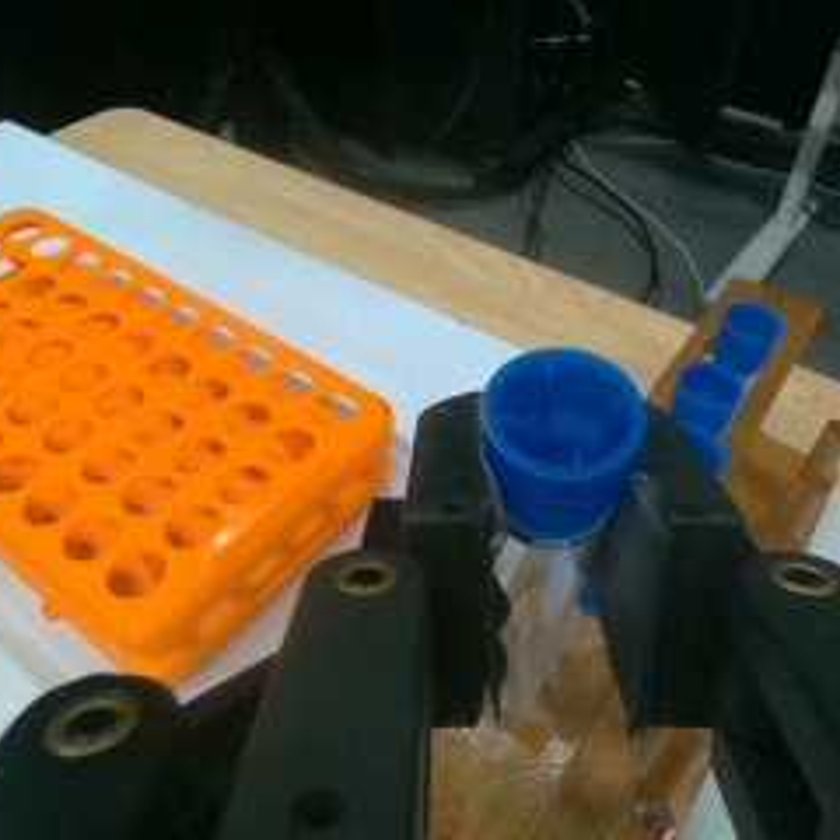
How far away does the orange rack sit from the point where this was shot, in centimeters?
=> 26.8 cm
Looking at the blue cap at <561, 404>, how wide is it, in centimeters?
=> 1.4 cm
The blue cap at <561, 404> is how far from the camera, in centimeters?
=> 7.7 cm
